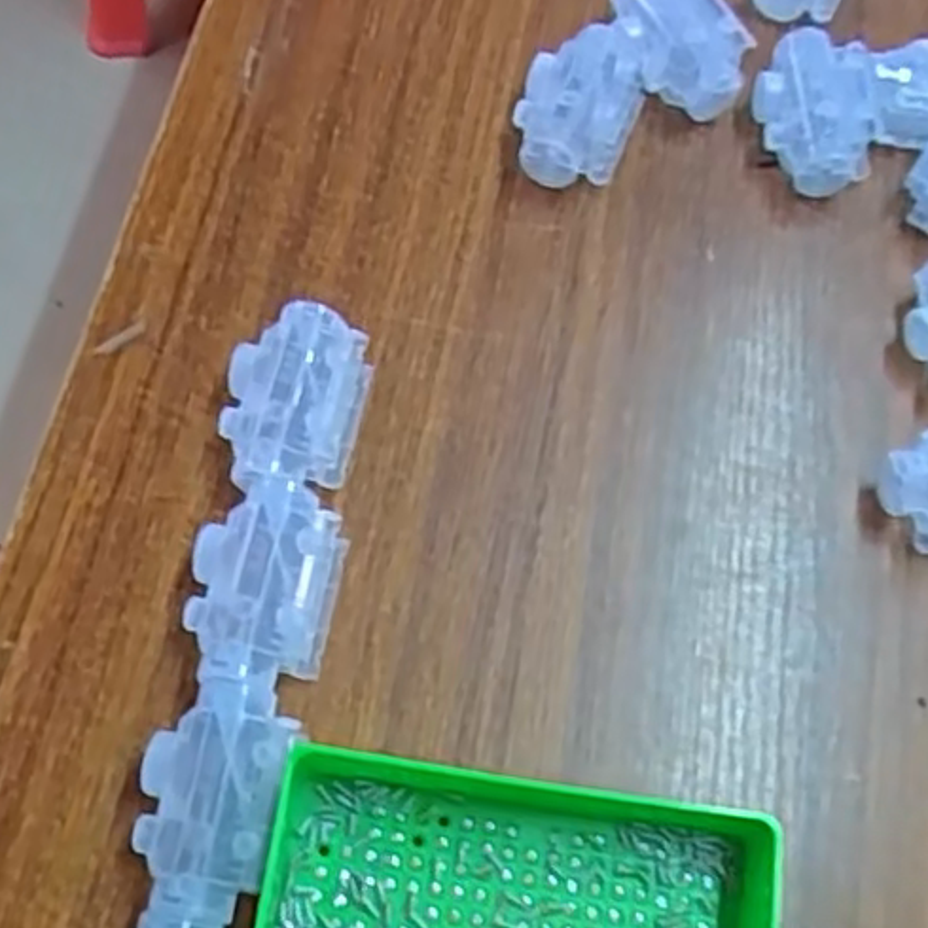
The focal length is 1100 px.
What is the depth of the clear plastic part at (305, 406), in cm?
38.2
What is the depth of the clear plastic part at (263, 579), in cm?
35.7
